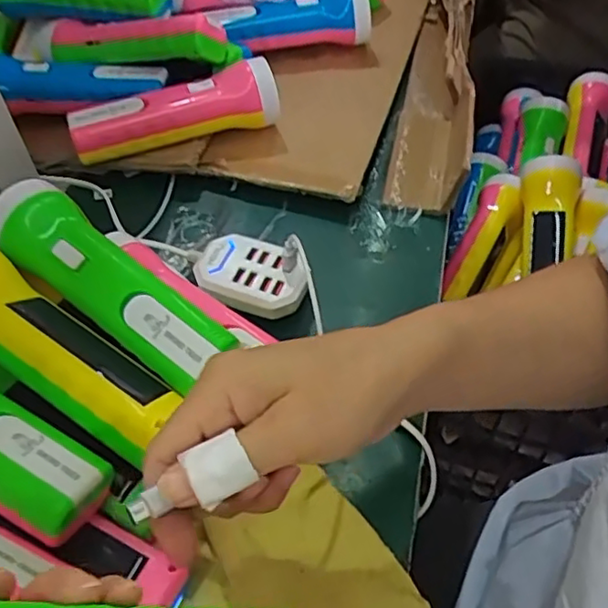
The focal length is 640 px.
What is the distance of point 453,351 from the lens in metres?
0.277

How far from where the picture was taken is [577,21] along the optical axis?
2.559 ft

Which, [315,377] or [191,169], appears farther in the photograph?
[191,169]

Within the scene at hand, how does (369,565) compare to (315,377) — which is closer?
(315,377)

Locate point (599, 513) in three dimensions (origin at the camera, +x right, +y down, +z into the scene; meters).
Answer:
(0.121, 0.086, 0.263)

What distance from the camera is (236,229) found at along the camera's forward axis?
49.4 cm

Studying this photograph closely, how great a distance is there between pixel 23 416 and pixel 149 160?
0.842 ft

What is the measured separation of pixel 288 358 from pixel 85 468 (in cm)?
12.0

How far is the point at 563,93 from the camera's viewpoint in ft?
2.394

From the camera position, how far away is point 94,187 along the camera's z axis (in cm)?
49.3

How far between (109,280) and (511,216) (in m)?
0.394

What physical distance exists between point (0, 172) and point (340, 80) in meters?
0.304

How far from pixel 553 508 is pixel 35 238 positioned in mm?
331

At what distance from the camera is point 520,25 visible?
90.1 centimetres

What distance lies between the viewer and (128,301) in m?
0.347

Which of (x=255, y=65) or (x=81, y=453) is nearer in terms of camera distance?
(x=81, y=453)

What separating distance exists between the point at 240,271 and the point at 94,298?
10.3cm

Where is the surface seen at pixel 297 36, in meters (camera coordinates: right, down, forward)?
(-0.006, -0.246, 0.591)

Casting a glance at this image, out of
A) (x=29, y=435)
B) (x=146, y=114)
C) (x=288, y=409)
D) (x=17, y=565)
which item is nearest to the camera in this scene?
(x=288, y=409)

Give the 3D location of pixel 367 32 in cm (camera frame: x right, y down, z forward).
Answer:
(5.8, -24.7, 58.4)

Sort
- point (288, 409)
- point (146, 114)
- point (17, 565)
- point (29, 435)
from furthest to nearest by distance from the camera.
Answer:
point (146, 114) → point (29, 435) → point (17, 565) → point (288, 409)

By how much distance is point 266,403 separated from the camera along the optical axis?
0.247 m

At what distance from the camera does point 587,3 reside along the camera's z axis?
79.0 centimetres
